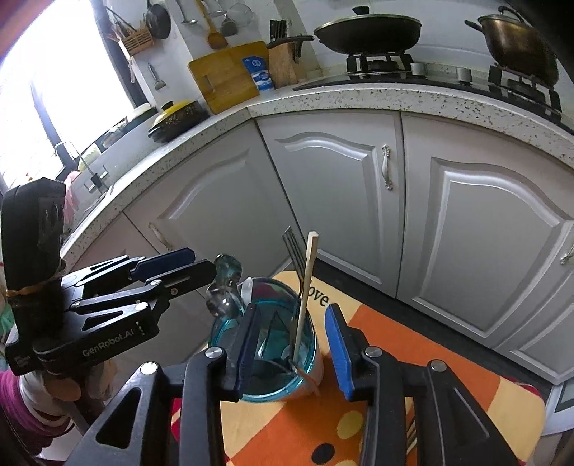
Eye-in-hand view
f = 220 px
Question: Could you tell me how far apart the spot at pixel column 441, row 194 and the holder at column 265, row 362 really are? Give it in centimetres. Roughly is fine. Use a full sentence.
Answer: The spot at pixel column 441, row 194 and the holder at column 265, row 362 sit about 43 cm from each other.

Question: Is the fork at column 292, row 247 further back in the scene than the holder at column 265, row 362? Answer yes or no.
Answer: no

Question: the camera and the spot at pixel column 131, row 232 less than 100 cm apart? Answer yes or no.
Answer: yes

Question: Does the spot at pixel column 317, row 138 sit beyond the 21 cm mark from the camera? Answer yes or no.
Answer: yes

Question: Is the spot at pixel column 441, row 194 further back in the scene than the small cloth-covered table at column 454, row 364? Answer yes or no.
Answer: yes

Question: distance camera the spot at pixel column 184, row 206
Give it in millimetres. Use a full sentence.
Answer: The distance between the lens and the spot at pixel column 184, row 206 is 563 mm.

